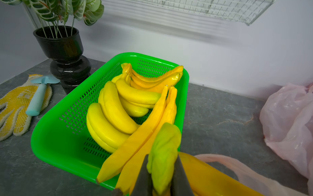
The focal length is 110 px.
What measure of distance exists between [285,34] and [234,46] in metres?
0.15

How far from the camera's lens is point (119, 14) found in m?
0.44

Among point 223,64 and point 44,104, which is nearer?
point 44,104

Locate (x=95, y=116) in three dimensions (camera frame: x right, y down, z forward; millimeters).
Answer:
(-130, 36, 246)

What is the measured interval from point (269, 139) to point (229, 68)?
275 mm

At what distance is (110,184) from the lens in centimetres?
16.2

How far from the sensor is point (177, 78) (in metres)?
0.33

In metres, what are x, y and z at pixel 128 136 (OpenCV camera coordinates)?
(-0.061, 0.076, 0.247)

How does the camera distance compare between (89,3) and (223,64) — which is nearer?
(89,3)

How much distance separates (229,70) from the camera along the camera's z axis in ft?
1.58

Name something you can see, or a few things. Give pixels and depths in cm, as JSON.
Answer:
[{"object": "bright green perforated plastic basket", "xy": [46, 136], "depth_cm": 20.6}]

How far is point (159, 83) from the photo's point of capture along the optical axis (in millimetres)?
348

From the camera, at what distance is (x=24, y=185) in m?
0.23

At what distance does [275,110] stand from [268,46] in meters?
0.22

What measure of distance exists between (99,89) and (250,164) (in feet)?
1.52

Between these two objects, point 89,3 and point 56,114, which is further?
point 89,3

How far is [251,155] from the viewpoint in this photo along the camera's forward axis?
1.076 feet

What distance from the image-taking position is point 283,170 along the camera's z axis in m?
0.31
